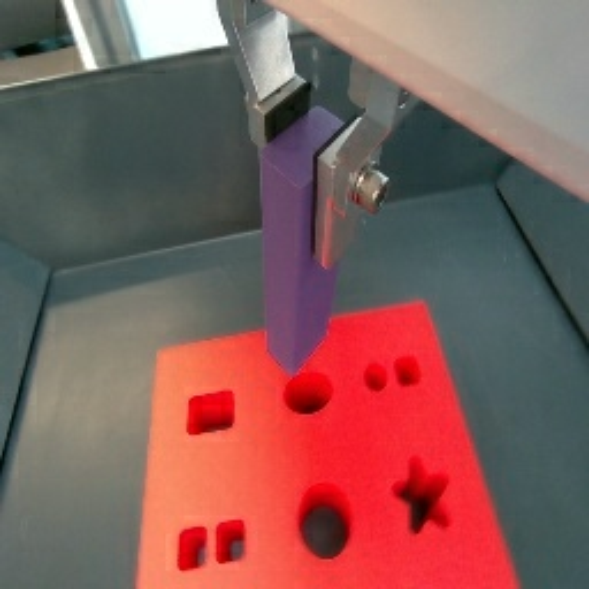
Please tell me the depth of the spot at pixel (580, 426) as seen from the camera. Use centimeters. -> That's 29.8 centimeters.
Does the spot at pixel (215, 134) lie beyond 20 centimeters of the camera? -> yes
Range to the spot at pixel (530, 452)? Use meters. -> It's 0.291 meters away.
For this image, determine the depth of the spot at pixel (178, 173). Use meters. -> The depth is 0.381 meters.
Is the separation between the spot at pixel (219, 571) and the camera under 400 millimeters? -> yes
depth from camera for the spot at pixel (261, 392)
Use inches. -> It's 10.9 inches away.
